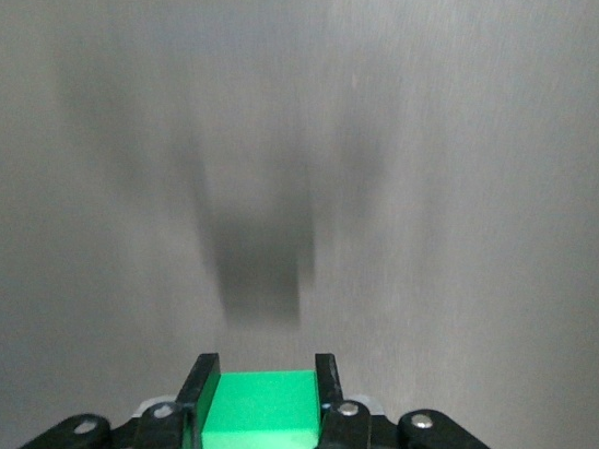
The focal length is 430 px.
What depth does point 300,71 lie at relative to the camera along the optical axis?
17.4 cm

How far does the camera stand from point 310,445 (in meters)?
0.12

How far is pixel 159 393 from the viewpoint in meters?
0.22

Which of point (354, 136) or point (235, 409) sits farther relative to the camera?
point (354, 136)

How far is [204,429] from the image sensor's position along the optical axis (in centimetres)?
12.4

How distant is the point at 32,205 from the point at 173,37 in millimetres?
105

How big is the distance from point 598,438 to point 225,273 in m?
0.20

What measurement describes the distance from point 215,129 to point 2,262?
0.431 feet

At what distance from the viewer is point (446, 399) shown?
0.676ft

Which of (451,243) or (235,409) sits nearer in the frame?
(235,409)

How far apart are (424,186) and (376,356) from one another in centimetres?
8.5

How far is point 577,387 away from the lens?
0.20 m

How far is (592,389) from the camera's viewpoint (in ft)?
0.65

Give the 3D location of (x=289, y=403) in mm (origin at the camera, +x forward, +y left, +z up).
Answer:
(136, 3, -58)

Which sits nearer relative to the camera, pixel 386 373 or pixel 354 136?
pixel 354 136

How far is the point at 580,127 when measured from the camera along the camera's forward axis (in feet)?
0.56

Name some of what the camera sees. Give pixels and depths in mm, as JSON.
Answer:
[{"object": "green cube", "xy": [266, 424], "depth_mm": 127}]

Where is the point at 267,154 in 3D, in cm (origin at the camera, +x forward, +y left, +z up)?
(18.4, 1.4, 3.0)
